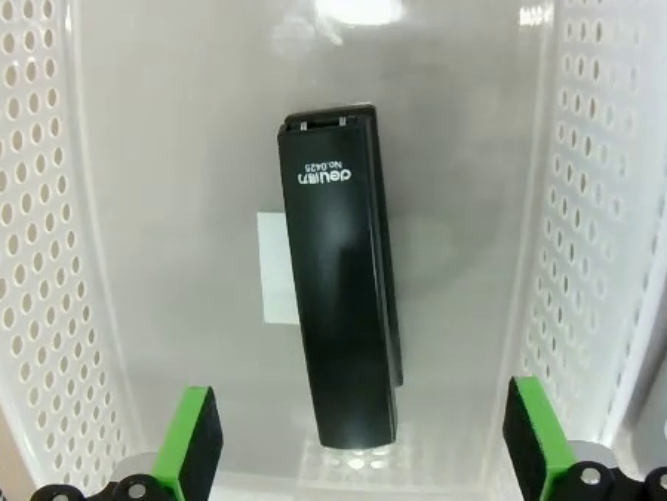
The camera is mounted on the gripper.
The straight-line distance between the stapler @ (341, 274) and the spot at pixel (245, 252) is 6.2 cm.
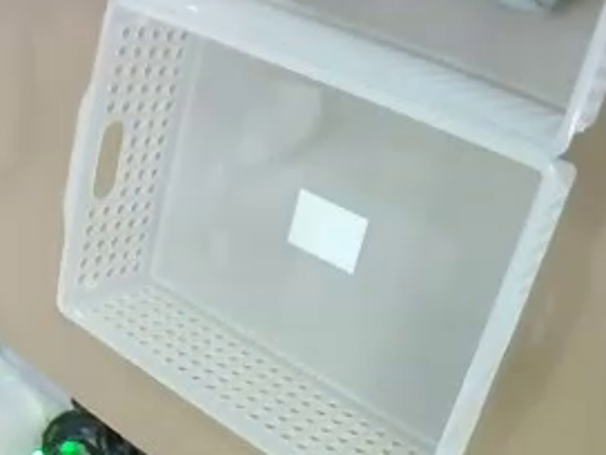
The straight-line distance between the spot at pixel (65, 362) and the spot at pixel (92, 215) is 19.3 cm.
